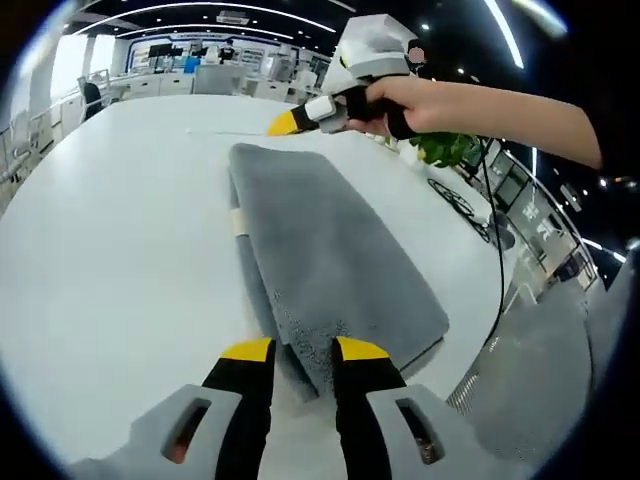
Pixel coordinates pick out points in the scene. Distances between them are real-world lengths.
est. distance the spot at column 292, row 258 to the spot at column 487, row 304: 36.1 cm
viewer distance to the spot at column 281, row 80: 256.8 cm
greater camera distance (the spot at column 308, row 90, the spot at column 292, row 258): the spot at column 308, row 90
